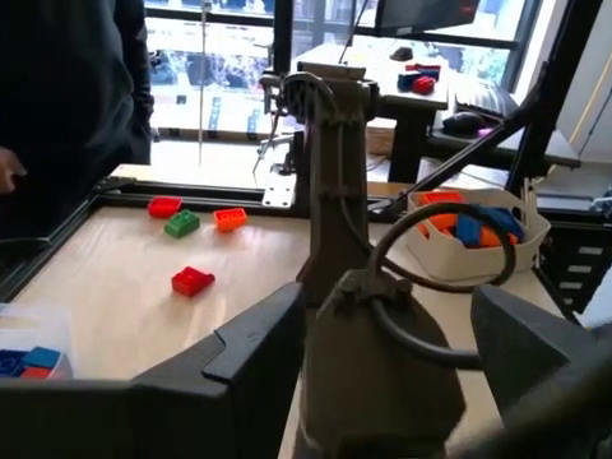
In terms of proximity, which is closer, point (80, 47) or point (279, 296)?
point (279, 296)

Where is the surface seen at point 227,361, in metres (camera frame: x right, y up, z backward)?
(-0.012, -0.021, -0.067)

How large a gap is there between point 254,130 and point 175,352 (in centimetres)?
294.2

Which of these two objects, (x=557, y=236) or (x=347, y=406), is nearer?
(x=347, y=406)

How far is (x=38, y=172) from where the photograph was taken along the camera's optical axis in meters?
0.733

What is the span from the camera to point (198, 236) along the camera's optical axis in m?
0.675

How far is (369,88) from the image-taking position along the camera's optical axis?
1.078 ft

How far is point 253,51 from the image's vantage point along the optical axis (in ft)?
10.719

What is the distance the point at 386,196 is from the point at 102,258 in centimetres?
49.9

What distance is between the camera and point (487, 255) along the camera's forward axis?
58.3 centimetres

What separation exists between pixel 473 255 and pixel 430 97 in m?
0.502

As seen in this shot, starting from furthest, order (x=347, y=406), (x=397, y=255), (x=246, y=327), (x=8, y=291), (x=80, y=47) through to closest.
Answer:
(x=80, y=47), (x=397, y=255), (x=8, y=291), (x=347, y=406), (x=246, y=327)

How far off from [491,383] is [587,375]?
0.035m

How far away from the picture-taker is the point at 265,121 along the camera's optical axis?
3.332 m

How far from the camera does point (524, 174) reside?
2.219 feet

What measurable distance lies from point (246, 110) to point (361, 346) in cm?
343.0

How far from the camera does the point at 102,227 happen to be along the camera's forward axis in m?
0.683

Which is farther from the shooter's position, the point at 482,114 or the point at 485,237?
the point at 482,114

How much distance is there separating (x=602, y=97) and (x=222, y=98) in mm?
2938

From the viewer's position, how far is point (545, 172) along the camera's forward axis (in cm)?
86.3

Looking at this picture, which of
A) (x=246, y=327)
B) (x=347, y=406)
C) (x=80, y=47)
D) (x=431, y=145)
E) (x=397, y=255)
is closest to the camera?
(x=246, y=327)

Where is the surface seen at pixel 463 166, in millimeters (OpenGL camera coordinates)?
(264, 106, -670)

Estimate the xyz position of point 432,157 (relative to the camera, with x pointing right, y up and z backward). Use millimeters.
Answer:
(311, 176, -986)
